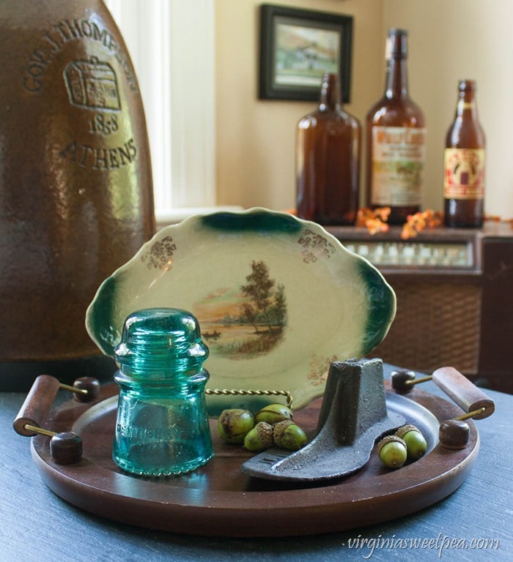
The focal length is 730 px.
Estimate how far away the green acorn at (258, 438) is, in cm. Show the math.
Opposite edges: (259, 422), (258, 452)
Actual size ≈ 2.2 cm
Apparent size = √((259 - 258)² + (452 - 422)²) = 30 px
Distance from the camera = focal length · actual size / apparent size = 730 · 2.2 / 30 = 53.5 cm
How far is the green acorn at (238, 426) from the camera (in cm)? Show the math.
Opposite edges: (217, 424), (254, 424)
Actual size ≈ 2.9 cm
Apparent size = 254 - 217 = 37 px
Distance from the camera = focal length · actual size / apparent size = 730 · 2.9 / 37 = 57.2 cm
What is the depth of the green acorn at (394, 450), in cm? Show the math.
Opposite edges: (392, 435), (392, 469)
Actual size ≈ 2.3 cm
Apparent size = 469 - 435 = 34 px
Distance from the camera = focal length · actual size / apparent size = 730 · 2.3 / 34 = 49.4 cm
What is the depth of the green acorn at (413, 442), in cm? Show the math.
Opposite edges: (401, 426), (419, 458)
Actual size ≈ 2.6 cm
Apparent size = √((419 - 401)² + (458 - 426)²) = 37 px
Distance from the camera = focal length · actual size / apparent size = 730 · 2.6 / 37 = 51.3 cm
